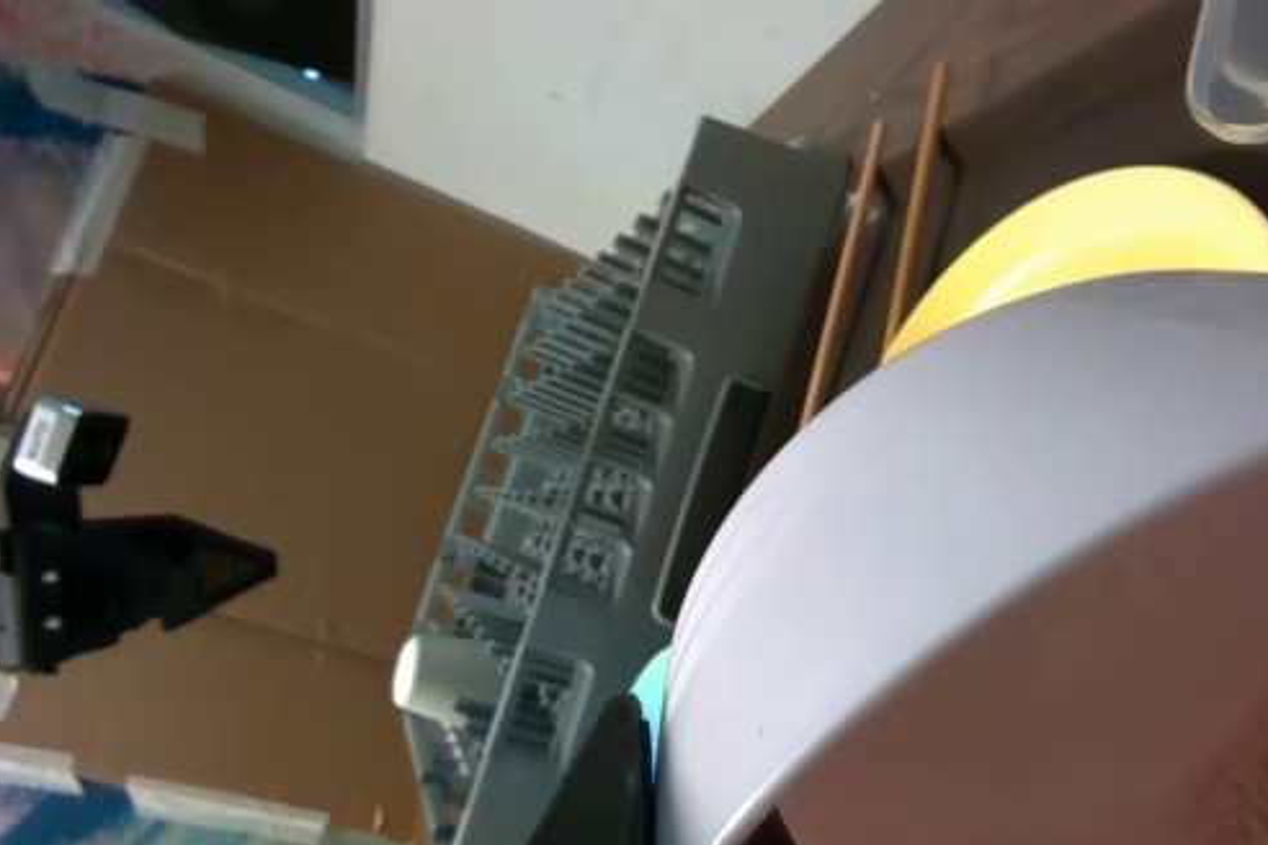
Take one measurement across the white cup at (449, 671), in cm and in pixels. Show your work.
Physical size ≈ 6.2 cm
Edge pixels: (440, 720), (456, 639)
Apparent size = √((456 − 440)² + (720 − 639)²) = 83 px
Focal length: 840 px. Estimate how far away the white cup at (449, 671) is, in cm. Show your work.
Depth = focal length × physical size / apparent size = 840 × 6.2 / 83 = 62.7 cm
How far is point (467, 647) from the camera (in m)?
0.674
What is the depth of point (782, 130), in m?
0.668
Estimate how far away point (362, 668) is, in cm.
105.6
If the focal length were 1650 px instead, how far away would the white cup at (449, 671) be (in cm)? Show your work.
Depth = focal length × physical size / apparent size = 1650 × 6.2 / 83 = 123.3 cm
